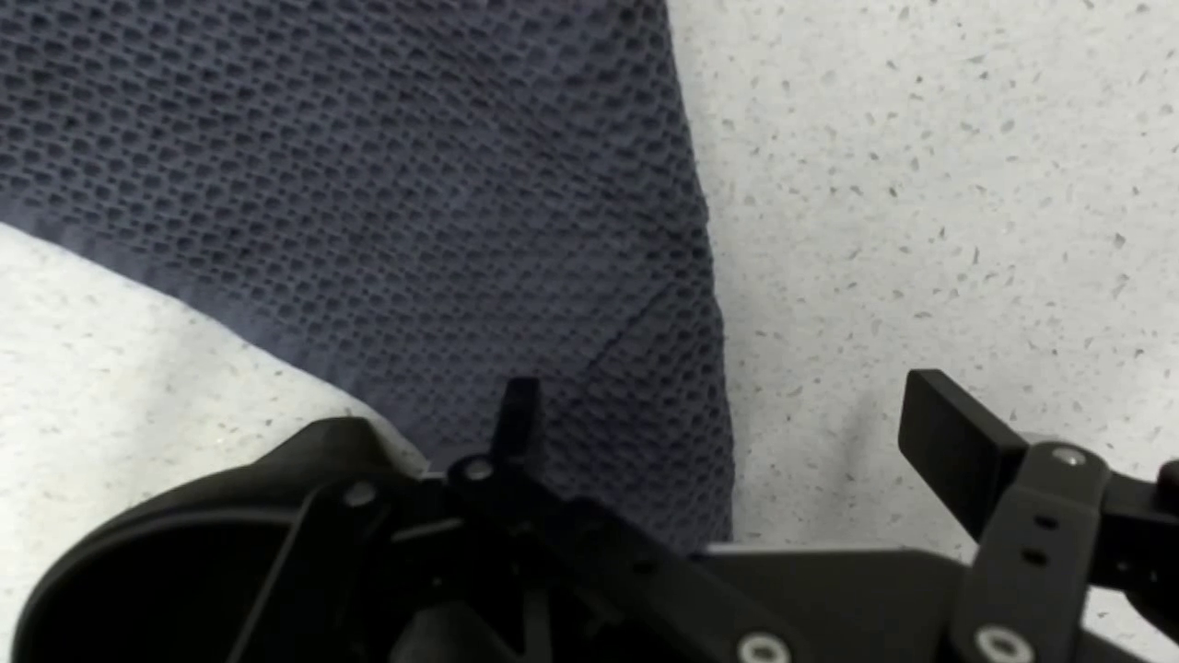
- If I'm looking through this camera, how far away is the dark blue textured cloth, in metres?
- About 0.156 m.
